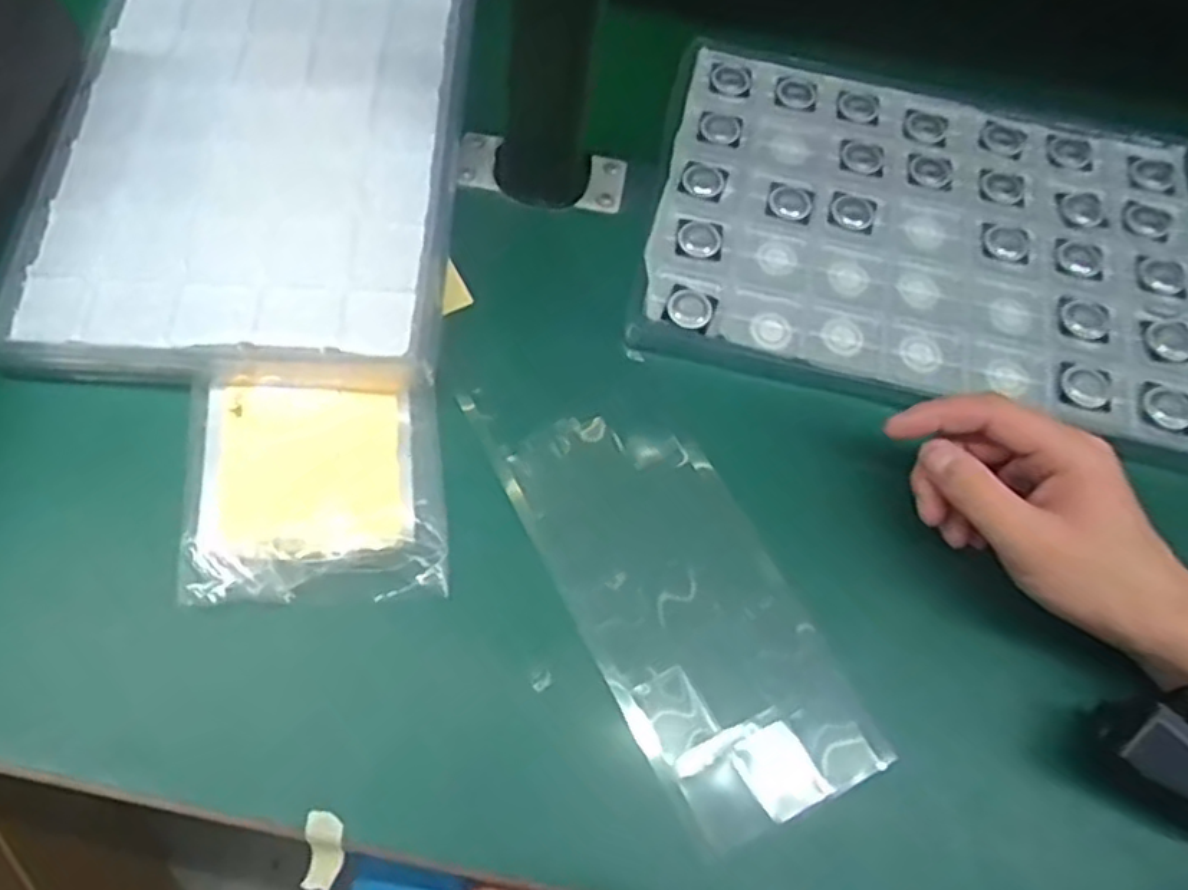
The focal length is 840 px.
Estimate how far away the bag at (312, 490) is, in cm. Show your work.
Edges: (186, 490), (443, 490)
Physical span ≈ 12.4 cm
Span in the image = 443 - 186 = 257 px
Distance from the camera = focal length * physical span / span in the image = 840 * 12.4 / 257 = 40.5 cm
